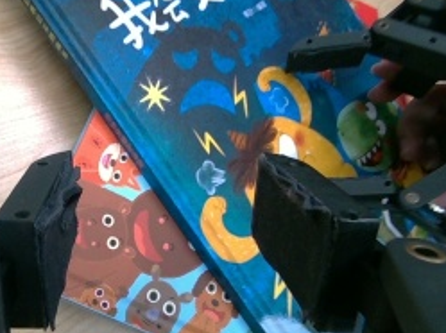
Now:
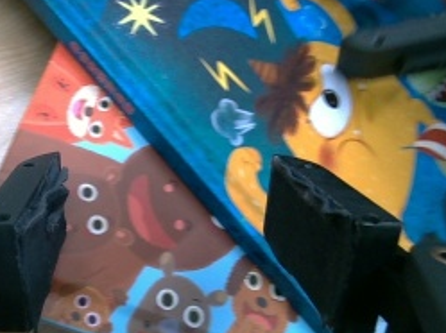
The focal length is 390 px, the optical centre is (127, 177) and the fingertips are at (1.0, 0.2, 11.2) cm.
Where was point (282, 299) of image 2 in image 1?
[228, 302]
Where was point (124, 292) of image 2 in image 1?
[126, 289]
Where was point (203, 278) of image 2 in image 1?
[178, 283]
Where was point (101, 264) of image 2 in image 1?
[113, 269]
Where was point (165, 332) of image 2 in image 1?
[150, 317]
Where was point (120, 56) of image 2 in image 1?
[138, 125]
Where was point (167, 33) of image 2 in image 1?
[172, 109]
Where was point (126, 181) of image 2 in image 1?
[133, 214]
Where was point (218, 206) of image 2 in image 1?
[194, 236]
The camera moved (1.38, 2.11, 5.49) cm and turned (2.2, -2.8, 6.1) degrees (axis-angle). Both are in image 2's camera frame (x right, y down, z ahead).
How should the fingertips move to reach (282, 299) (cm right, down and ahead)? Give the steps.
In image 1: (228, 302)
Lens distortion: small
Without the rotation = (228, 302) rotated by (-2.2, 2.8, -6.1) degrees = (264, 308)
Disparity in x = 264 - 282 = -18 px
Pixels from centre = 264 - 127 = 137 px
Depth = (focal length * move right - pixels from centre * move ahead) / disparity = (390 * 1.38 - 137 * 5.49) / (-18) = (538.2 - 752.13) / (-18) = -213.93 / (-18) = 11.9 cm
Right of the camera = (x - centre x) * depth / focal length = (282 - 127) * 11.9 / 390 = 4.7 cm
Down from the camera = (y - centre y) * depth / focal length = (299 - 177) * 11.9 / 390 = 3.7 cm
Offset = (right, down, depth) - fingertips = (4.7, 3.7, 11.9) - (1.0, 0.2, 11.2) = (3.7, 3.5, 0.7) cm
Between the fingers? no
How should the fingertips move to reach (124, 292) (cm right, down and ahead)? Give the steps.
In image 1: (126, 289)
Lens distortion: small
Without the rotation = (126, 289) rotated by (-2.2, 2.8, -6.1) degrees = (158, 304)
Disparity in x = 158 - 124 = 34 px
Pixels from centre = 158 - 127 = 31 px
Depth = (focal length * move right - pixels from centre * move ahead) / disparity = (390 * 1.38 - 31 * 5.49) / 34 = (538.2 - 170.19) / 34 = 368.01 / 34 = 10.8 cm
Right of the camera = (x - centre x) * depth / focal length = (124 - 127) * 10.8 / 390 = -0.1 cm
Down from the camera = (y - centre y) * depth / focal length = (292 - 177) * 10.8 / 390 = 3.2 cm
Offset = (right, down, depth) - fingertips = (-0.1, 3.2, 10.8) - (1.0, 0.2, 11.2) = (-1.1, 3.0, -0.4) cm
Between the fingers? no
